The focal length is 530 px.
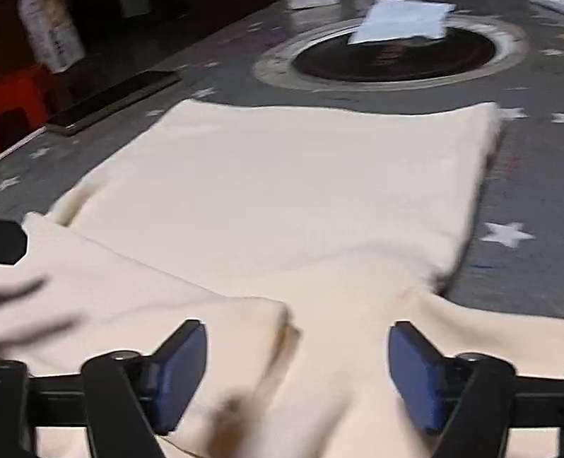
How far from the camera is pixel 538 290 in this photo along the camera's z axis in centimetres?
21.7

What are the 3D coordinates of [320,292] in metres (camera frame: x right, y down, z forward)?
(0.017, 0.029, 0.237)

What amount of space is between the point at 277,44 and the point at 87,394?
0.653m

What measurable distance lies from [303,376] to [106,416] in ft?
0.428

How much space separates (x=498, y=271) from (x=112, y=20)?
5.348 meters

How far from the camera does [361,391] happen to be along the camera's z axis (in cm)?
18.5

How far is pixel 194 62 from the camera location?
26.22 inches

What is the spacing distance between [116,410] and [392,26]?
0.650m

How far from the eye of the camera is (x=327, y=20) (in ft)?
2.424

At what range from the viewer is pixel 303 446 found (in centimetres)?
17.0

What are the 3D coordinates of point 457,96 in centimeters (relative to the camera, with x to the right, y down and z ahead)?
(14.6, -10.9, 41.0)

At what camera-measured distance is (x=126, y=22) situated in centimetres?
479.3

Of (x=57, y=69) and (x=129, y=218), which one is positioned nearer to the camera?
(x=129, y=218)

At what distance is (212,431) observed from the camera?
0.178 metres

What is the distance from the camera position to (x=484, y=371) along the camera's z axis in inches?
3.53

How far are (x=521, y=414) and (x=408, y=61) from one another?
49.9cm

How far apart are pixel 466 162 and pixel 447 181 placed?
2.2cm

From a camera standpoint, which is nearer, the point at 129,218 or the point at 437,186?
the point at 437,186

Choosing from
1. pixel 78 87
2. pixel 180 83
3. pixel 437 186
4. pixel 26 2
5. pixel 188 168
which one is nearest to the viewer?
pixel 437 186

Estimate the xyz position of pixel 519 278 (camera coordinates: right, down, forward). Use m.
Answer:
(0.110, 0.024, 0.225)

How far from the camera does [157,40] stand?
165.25 inches

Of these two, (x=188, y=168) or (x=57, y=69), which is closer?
(x=188, y=168)

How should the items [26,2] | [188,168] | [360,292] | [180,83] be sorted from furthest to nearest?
[26,2]
[180,83]
[188,168]
[360,292]
